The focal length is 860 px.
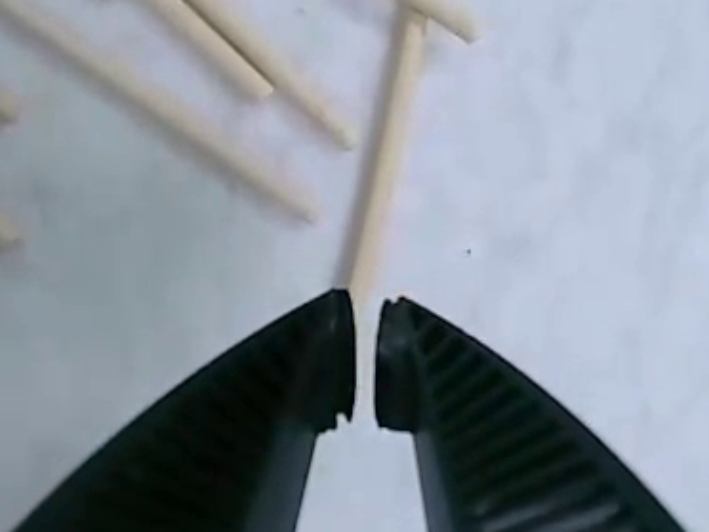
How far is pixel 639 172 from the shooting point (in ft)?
0.649

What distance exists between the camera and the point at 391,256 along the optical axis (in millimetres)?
189

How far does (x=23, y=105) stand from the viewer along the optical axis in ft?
0.606

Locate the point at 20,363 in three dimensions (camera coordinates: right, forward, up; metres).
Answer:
(-0.067, 0.178, -0.019)

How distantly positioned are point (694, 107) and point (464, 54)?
2.28 inches

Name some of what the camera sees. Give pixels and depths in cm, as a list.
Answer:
- lone chopstick (403,81): 19.3 cm

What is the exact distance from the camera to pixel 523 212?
194 millimetres

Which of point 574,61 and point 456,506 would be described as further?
point 574,61

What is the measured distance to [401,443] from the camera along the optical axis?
7.26 inches

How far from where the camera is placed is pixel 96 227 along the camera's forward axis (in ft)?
0.601

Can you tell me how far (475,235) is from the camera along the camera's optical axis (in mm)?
192

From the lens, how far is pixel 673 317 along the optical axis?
195 mm

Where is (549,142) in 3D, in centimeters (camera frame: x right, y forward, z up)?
(4.5, 19.6, 2.9)

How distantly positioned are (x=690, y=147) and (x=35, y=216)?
0.148 meters

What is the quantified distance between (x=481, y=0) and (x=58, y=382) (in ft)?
0.411

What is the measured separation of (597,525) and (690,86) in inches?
5.70

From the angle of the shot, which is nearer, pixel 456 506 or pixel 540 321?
pixel 456 506
